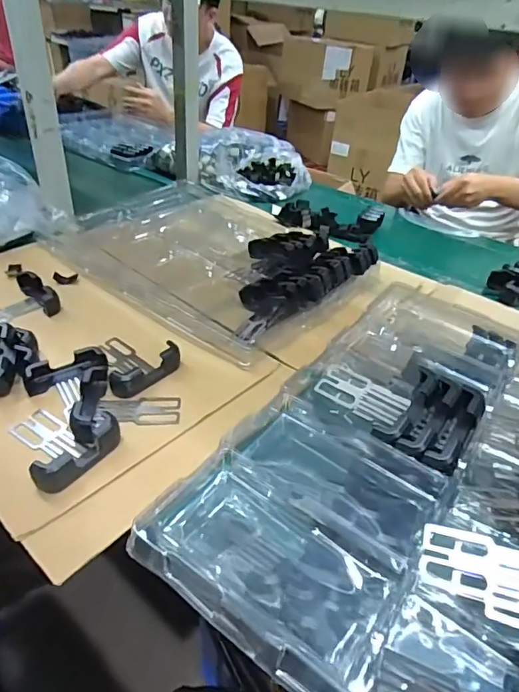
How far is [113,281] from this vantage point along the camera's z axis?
743mm

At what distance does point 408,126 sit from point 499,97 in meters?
0.249

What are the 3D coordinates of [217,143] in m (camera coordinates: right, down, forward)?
(-0.100, -0.488, 1.160)

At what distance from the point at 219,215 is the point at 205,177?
210mm

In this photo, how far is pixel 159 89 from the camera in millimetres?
1669

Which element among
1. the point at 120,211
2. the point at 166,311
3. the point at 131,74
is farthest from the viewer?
the point at 131,74

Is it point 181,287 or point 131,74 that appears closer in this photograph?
point 181,287

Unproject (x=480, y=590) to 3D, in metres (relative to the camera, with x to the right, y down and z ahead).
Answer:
(0.166, 0.183, 0.361)

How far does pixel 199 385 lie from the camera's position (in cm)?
61.7

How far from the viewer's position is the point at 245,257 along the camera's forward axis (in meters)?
0.843

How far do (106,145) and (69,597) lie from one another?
116.9 centimetres

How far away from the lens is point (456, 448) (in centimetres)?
44.1

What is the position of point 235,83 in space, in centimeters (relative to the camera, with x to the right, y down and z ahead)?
(-8.2, -90.8, 166.7)

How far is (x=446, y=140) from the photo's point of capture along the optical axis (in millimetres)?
1345

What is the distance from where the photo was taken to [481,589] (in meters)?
0.362

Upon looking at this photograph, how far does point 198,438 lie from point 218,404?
5.6 centimetres

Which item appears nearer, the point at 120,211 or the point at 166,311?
the point at 166,311

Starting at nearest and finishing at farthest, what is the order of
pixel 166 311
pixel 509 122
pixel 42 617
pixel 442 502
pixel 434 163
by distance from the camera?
pixel 442 502
pixel 166 311
pixel 42 617
pixel 509 122
pixel 434 163

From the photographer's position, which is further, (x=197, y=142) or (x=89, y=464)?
(x=197, y=142)

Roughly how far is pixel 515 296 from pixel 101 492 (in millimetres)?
717

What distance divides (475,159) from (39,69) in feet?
3.530

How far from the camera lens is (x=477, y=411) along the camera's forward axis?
0.465 metres

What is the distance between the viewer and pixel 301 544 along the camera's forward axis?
0.404 meters
